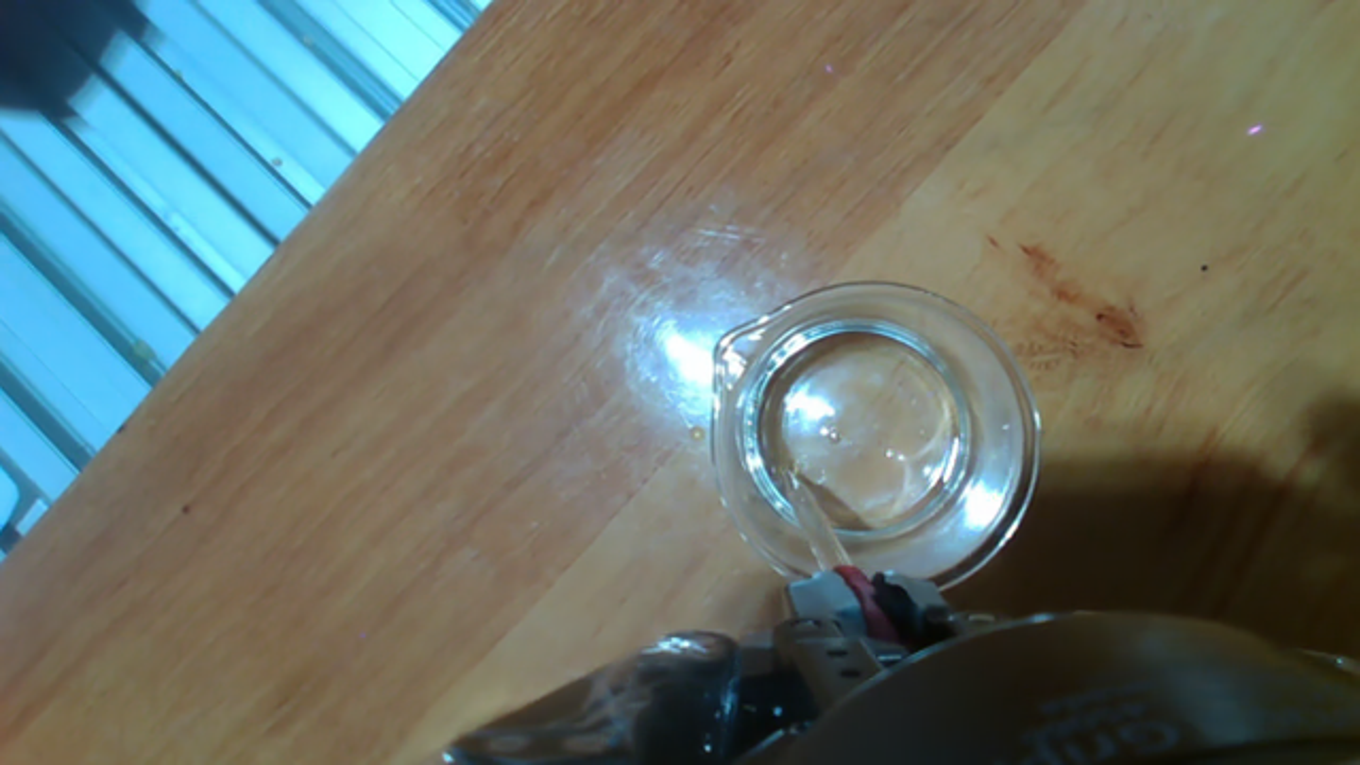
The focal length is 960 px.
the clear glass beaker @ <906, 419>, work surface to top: 2 cm
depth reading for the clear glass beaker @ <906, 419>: 33 cm
